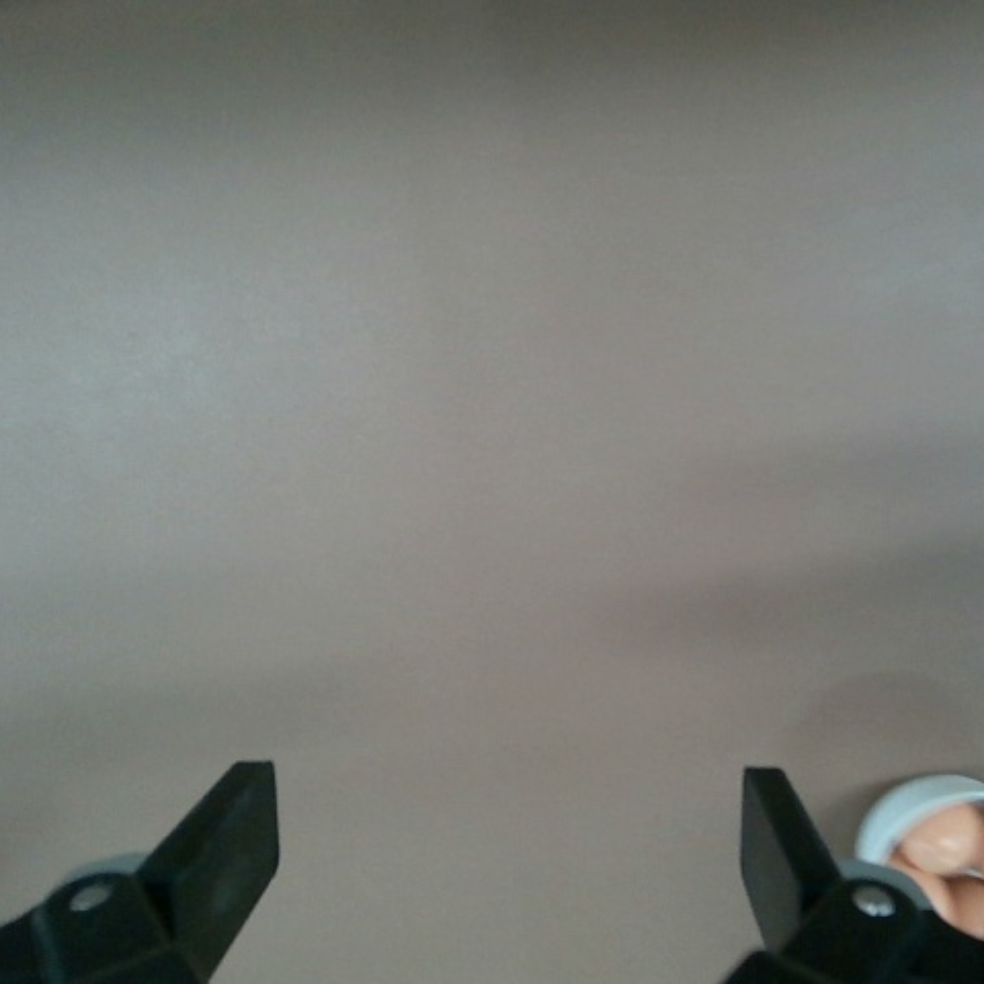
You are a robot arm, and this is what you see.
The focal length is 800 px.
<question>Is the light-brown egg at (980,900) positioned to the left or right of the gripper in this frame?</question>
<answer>Right</answer>
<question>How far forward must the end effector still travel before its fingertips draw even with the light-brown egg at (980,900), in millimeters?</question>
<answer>About 253 mm</answer>
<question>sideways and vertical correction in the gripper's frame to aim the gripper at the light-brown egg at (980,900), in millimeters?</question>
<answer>244 mm right, 199 mm down</answer>
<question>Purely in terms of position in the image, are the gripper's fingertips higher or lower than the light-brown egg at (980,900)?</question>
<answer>Higher</answer>
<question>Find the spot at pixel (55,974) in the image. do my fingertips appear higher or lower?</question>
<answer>Higher</answer>
